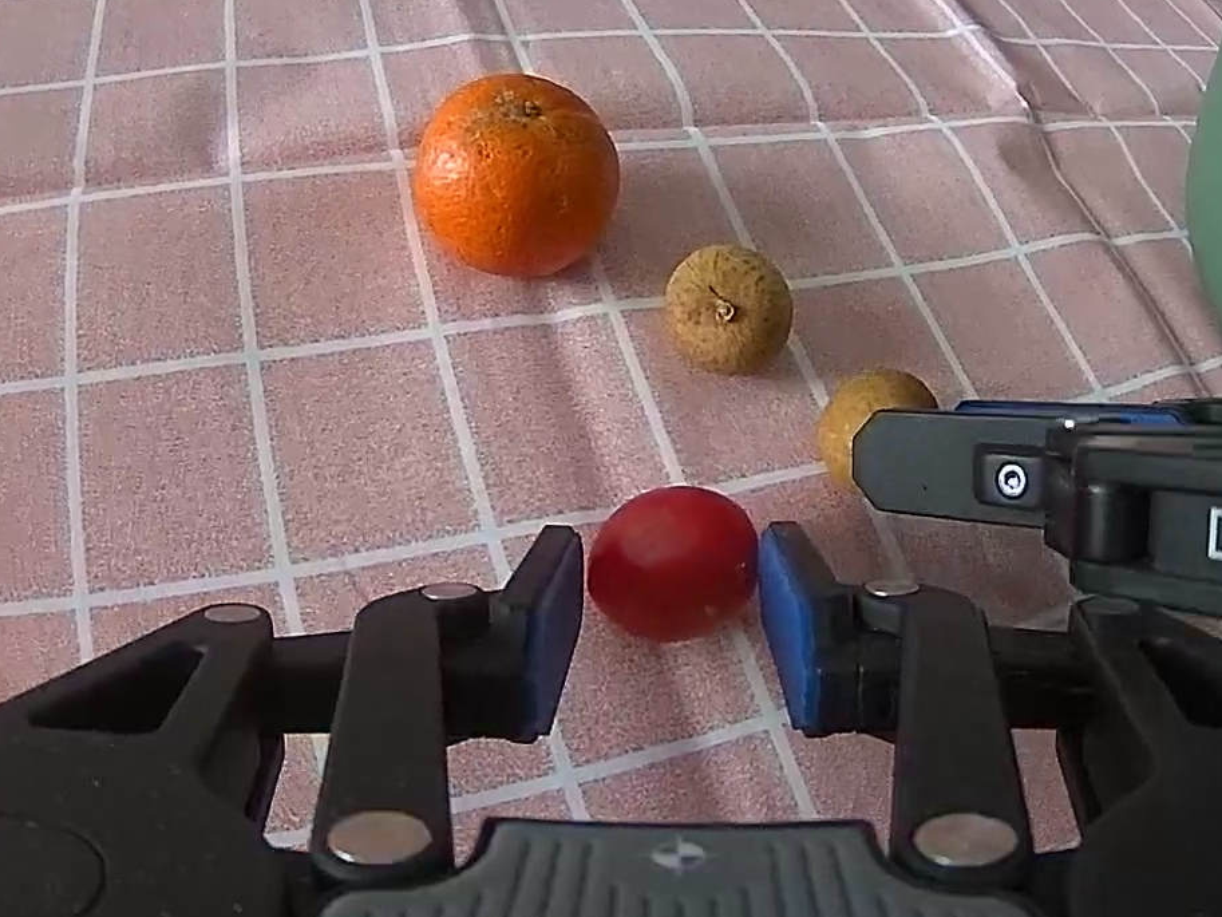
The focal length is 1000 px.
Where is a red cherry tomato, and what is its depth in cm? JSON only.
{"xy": [673, 578], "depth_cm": 14.8}
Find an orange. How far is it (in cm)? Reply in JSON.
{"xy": [515, 174], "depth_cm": 19.2}
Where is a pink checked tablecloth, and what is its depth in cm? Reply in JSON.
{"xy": [134, 168], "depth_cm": 20.6}
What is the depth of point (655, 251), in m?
0.229
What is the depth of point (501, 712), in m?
0.099
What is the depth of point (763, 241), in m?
0.240
